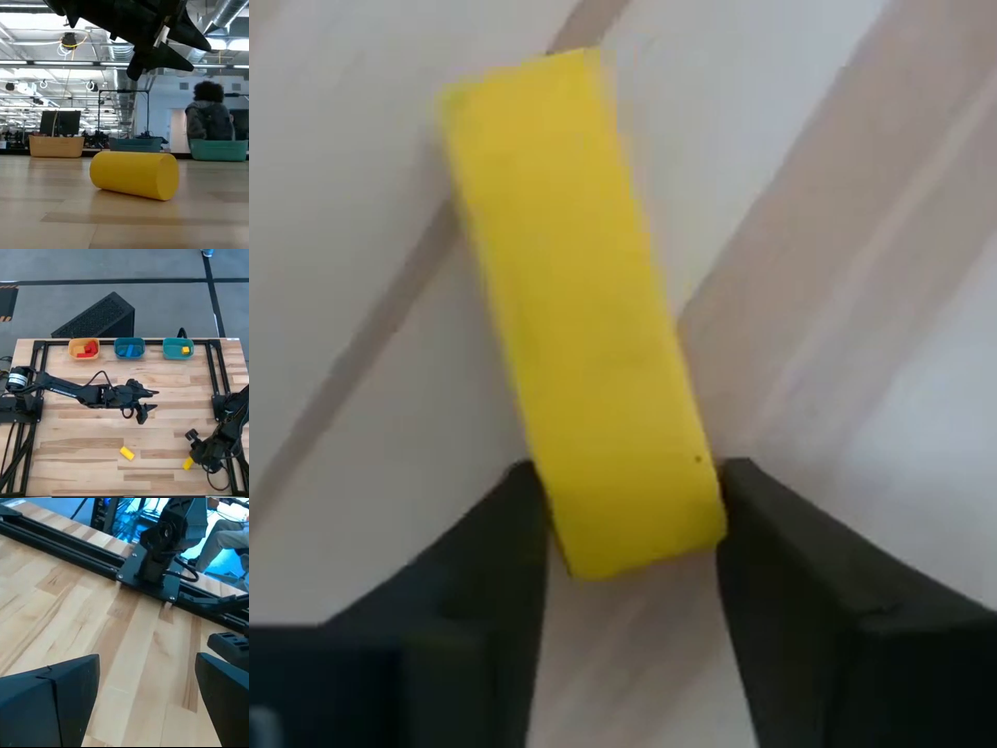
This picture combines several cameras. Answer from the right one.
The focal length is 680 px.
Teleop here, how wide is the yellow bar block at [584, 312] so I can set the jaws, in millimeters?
24 mm.
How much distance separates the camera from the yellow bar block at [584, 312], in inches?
3.6 in.
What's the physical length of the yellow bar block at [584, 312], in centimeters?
7.1 cm.
